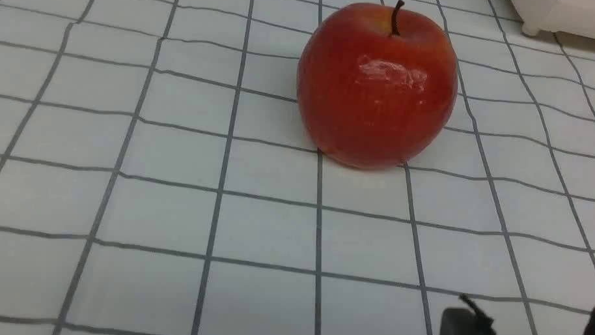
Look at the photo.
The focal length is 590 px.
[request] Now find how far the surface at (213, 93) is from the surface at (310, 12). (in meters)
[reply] about 0.138 m
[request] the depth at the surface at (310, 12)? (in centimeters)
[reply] about 43.5 cm
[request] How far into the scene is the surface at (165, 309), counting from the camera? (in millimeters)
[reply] about 222 mm
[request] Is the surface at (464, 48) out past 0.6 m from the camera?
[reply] no
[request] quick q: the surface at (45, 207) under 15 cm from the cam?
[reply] no
